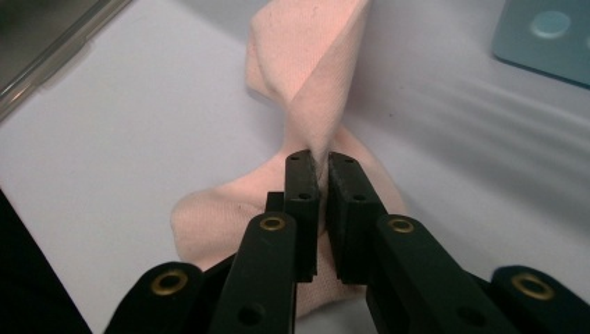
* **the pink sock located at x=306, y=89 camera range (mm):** 102
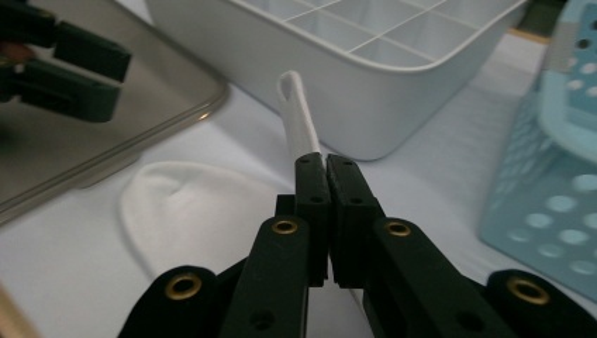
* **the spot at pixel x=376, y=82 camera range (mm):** 162
